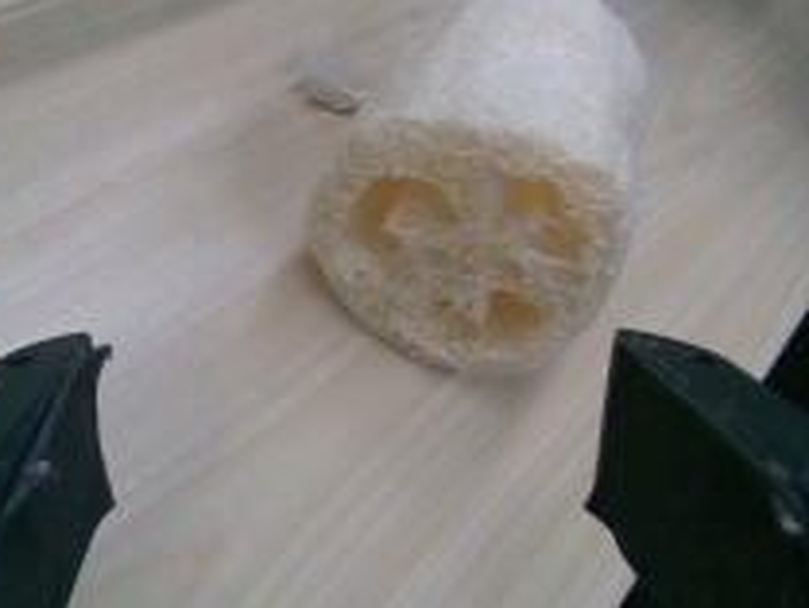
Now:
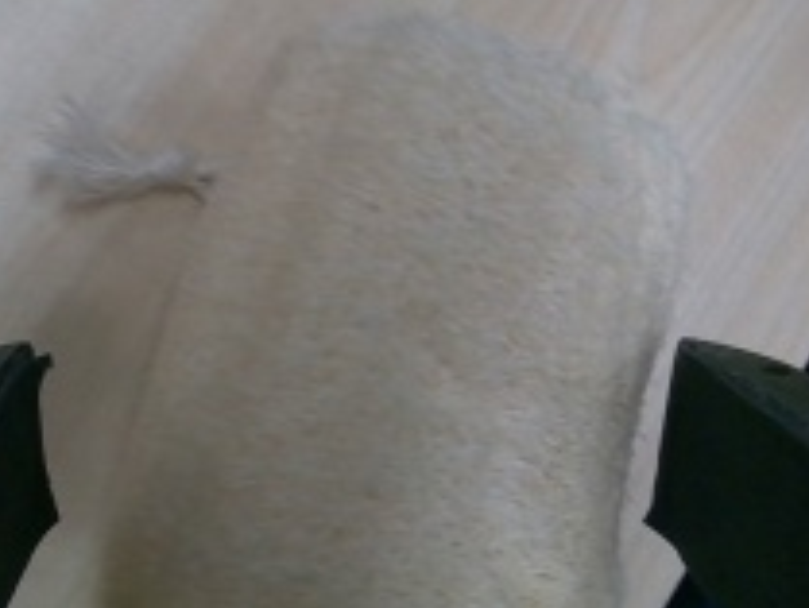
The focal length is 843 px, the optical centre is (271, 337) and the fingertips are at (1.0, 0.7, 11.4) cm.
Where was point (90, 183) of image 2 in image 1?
[323, 86]
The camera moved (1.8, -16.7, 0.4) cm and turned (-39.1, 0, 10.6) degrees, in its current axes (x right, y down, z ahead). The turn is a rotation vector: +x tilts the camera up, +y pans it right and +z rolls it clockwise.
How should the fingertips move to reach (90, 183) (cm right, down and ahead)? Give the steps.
In image 1: (323, 86)
Lens distortion: small
Without the rotation = (323, 86) rotated by (39.1, 0, -10.6) degrees = (198, -905)
Parallax in y = -905 - 183 = -1088 px
Pixels from centre = -905 - 337 = -1242 px
Depth = (focal length × move down - pixels from centre × move ahead) / parallax = (843 × (-16.7) - (-1242) × 0.4) / (-1088) = (-14078.1 - (-496.8)) / (-1088) = -13581.3 / (-1088) = 12.5 cm
Right of the camera = (x - centre x) × depth / focal length = (90 - 271) × 12.5 / 843 = -2.7 cm
Down from the camera = (y - centre y) × depth / focal length = (183 - 337) × 12.5 / 843 = -2.3 cm
From the fingertips = (right, down, depth) - fingertips = (-2.7, -2.3, 12.5) - (1.0, 0.7, 11.4) = (-3.7, -3.0, 1.1) cm
Between the fingers? no
